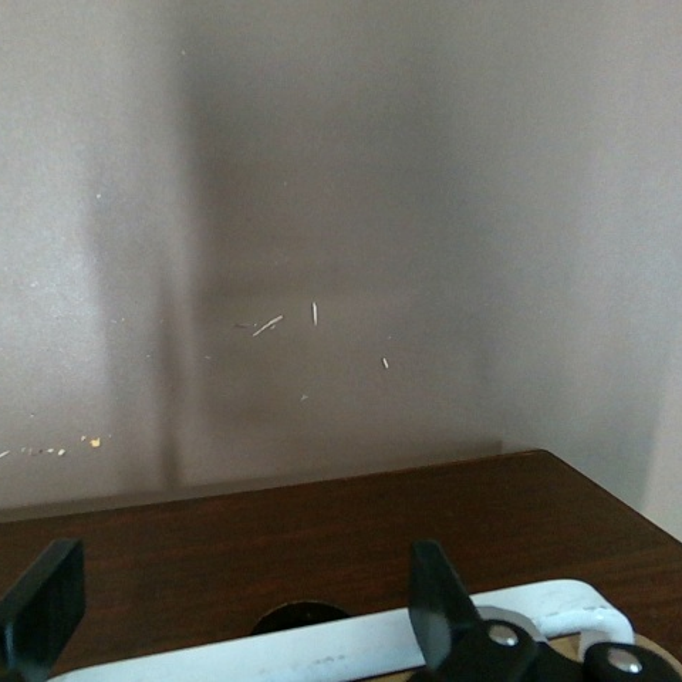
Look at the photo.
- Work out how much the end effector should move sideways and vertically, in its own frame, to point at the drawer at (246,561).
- left: 3 mm; down: 30 mm
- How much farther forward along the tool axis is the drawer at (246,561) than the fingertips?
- 57 mm
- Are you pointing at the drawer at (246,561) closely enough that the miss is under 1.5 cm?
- nope
